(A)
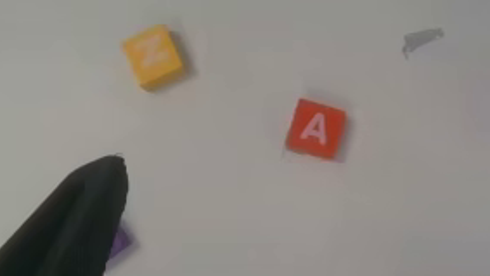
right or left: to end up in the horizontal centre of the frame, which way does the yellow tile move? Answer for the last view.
right

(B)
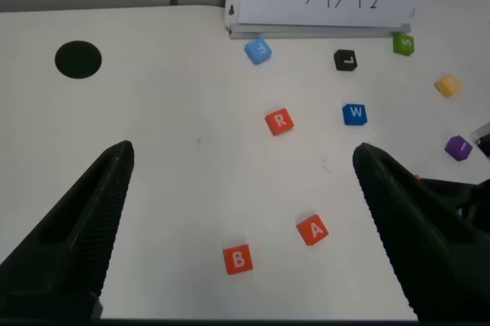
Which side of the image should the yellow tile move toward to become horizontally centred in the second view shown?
left

